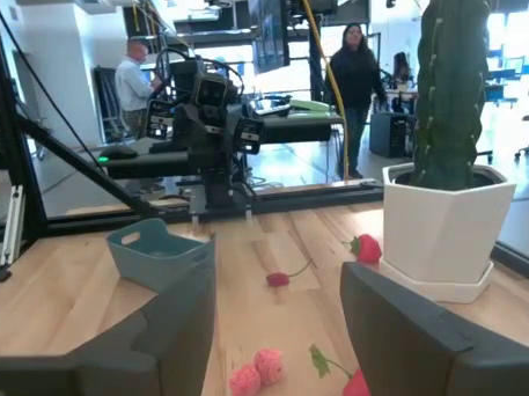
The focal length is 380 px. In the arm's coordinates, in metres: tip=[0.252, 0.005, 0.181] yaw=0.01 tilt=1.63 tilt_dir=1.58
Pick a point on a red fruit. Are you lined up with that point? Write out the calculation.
Red fruit: at (355, 394)
Where the gripper would land if it went straight down: below the picture
Offset right in the picture ≈ 0.055 m
Offset up in the picture ≈ 0.134 m
Picture right, in the arm's axes = (cos(yaw), sin(yaw)) = (cos(0.01), sin(0.01)) = (1.000, 0.010)
Picture up, in the arm's axes = (-sin(yaw), cos(yaw)) = (-0.010, 1.000)
Move = offset right * picture right + offset up * picture up = 0.055 * (1.000, 0.010) + 0.134 * (-0.010, 1.000) = (0.054, 0.135) m
Target = tip + move = (0.252, 0.005) + (0.054, 0.135) = (0.306, 0.140) m
Distance to move = sqrt(0.054^2 + 0.135^2) = 0.145 m
Lined up (within 0.02 m)? 0.145 >= 0.02, so no
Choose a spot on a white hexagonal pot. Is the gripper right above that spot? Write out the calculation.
White hexagonal pot: at (442, 224)
Where the gripper would land if it went straight down: below the picture
Offset right in the picture ≈ 0.184 m
Offset up in the picture ≈ 0.273 m
Picture right, in the arm's axes = (cos(yaw), sin(yaw)) = (cos(0.01), sin(0.01)) = (1.000, 0.010)
Picture up, in the arm's axes = (-sin(yaw), cos(yaw)) = (-0.010, 1.000)
Move = offset right * picture right + offset up * picture up = 0.184 * (1.000, 0.010) + 0.273 * (-0.010, 1.000) = (0.181, 0.275) m
Target = tip + move = (0.252, 0.005) + (0.181, 0.275) = (0.433, 0.280) m
Distance to move = sqrt(0.181^2 + 0.275^2) = 0.329 m
Lined up (within 0.02 m)? 0.329 >= 0.02, so no
